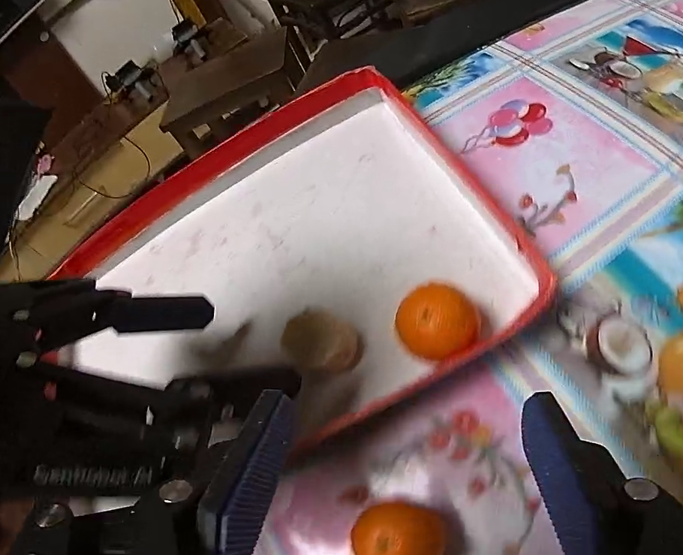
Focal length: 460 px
distance from the spot at pixel (558, 547) to the spot at pixel (30, 195) (inches): 80.5
deeper object, the spot at pixel (558, 547) vs the spot at pixel (549, 42): spot at pixel (549, 42)
spatial distance the spot at pixel (549, 42) to the spot at pixel (334, 28) (inches): 42.4
the spot at pixel (404, 180) compared to the spot at pixel (30, 195), nearer: spot at pixel (404, 180)
deeper of the spot at pixel (334, 28) and the spot at pixel (441, 319): spot at pixel (334, 28)
3D distance between the spot at pixel (441, 319) and the spot at pixel (404, 180) (inches): 4.3
camera depth of the spot at pixel (629, 390) (inches): 6.5
